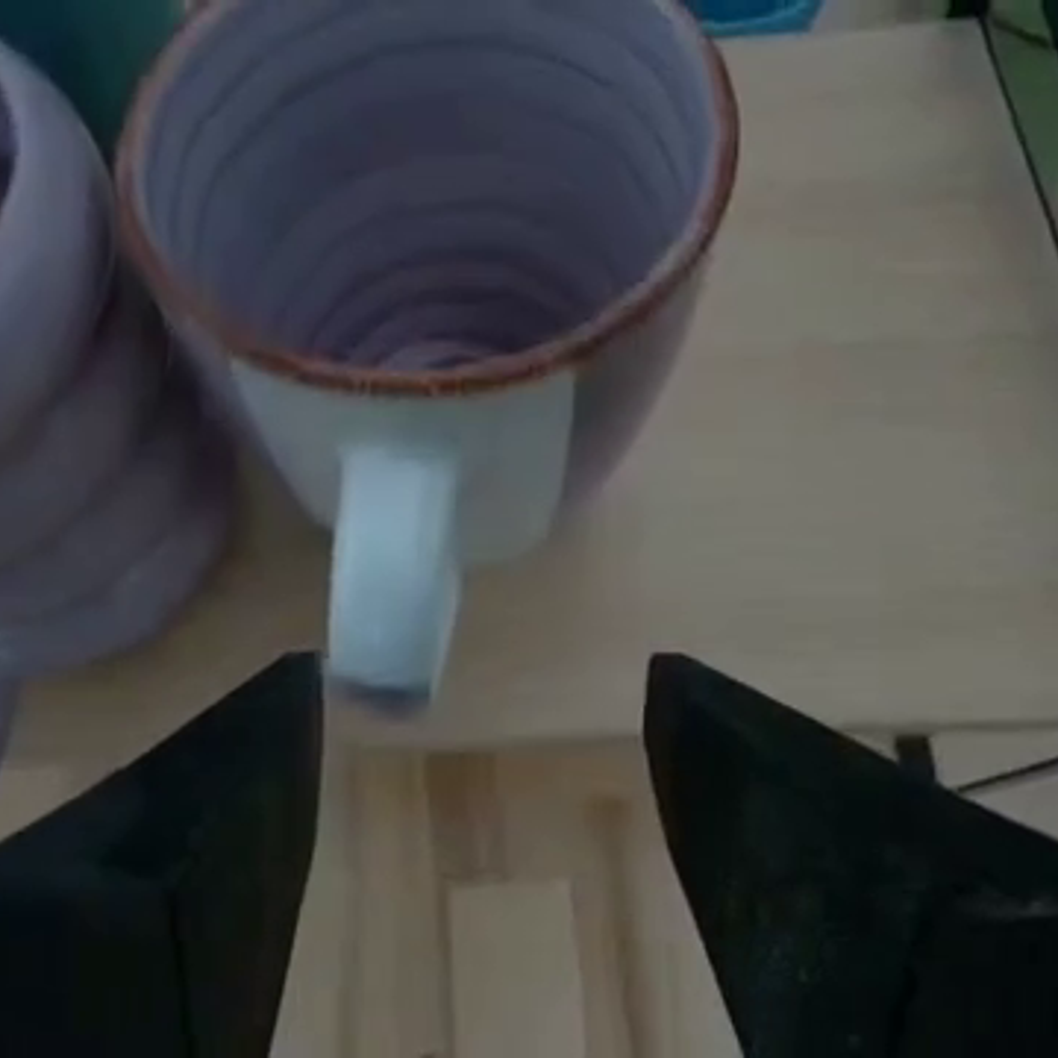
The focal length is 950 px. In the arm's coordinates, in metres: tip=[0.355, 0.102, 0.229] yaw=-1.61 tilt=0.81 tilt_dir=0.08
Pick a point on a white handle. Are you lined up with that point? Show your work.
White handle: pixel (392, 556)
Spot straight below the gripper: (537, 897)
Error right in the image ≈ -0.012 m
Error up in the image ≈ 0.013 m
Image right, in the arm's axes = (cos(yaw), sin(yaw)) = (cos(-1.61), sin(-1.61)) = (-0.039, -0.999)
Image up, in the arm's axes = (-sin(yaw), cos(yaw)) = (0.999, -0.039)
Move = error right × image right + error up × image up = -0.012 × (-0.039, -0.999) + 0.013 × (0.999, -0.039) = (0.013, 0.011) m
Goal = tip + move = (0.355, 0.102) + (0.013, 0.011) = (0.368, 0.113) m
Length of the move = √(0.013² + 0.011²) = 0.017 m
Lined up (within 0.02 m)? 0.017 < 0.02, so yes
